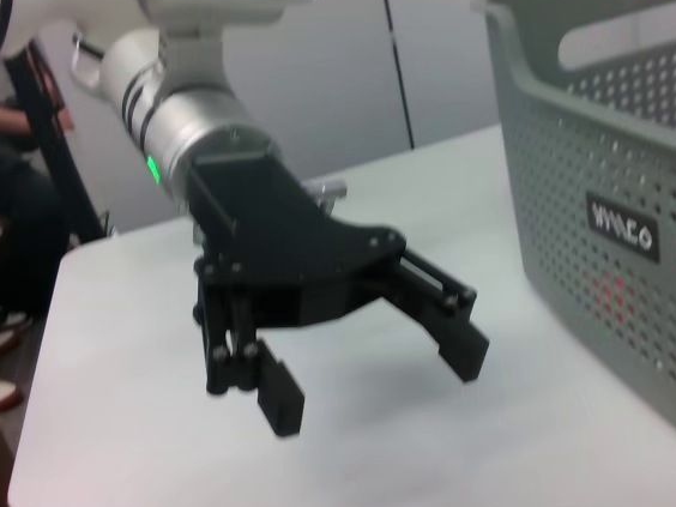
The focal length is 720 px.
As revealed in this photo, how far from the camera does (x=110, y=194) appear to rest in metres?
0.868

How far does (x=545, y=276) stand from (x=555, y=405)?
9.0 cm

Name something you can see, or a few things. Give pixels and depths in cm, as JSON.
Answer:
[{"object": "bin", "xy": [633, 145], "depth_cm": 30.7}]

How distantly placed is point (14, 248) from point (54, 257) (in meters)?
0.110

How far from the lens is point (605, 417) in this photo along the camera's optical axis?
0.376 meters

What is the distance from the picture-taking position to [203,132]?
0.379 metres

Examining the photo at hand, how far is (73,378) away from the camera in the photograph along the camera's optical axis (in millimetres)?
535

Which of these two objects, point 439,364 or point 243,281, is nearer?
point 243,281

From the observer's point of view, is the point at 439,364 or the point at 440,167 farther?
the point at 440,167

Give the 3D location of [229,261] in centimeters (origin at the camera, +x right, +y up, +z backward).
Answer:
(-4.7, -0.4, -31.6)

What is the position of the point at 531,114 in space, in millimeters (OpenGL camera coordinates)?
(106, 76, -399)

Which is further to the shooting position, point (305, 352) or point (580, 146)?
point (305, 352)

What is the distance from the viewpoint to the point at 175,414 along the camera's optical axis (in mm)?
467

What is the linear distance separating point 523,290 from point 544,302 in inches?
0.91

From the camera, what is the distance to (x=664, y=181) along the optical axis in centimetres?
29.7

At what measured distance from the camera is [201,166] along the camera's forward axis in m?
0.373

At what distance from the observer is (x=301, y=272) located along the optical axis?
31.6cm

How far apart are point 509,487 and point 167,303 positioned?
1.144 ft
